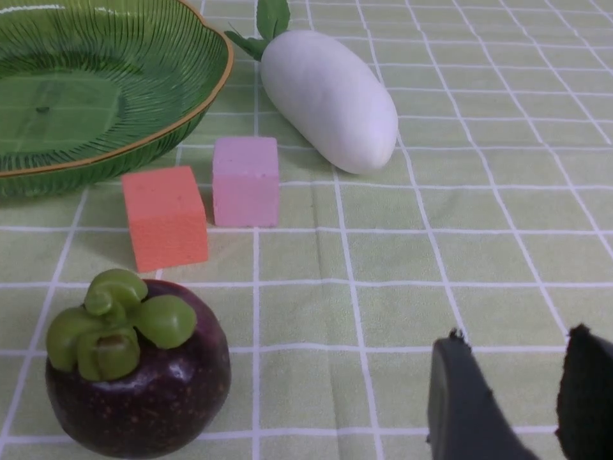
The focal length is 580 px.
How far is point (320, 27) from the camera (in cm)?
49.5
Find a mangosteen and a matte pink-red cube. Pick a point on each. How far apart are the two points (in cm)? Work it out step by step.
Mangosteen: pixel (138, 363), depth: about 18.8 cm
Matte pink-red cube: pixel (245, 155), depth: about 29.8 cm
Offset in the image plane: about 8.8 cm
Depth offset = 29.8 - 18.8 = 11.0 cm
Total distance = sqrt(offset in the image plane^2 + depth offset^2) = sqrt(8.8^2 + 11.0^2) = 14.1 cm
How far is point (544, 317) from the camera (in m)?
0.278
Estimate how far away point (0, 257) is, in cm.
28.8
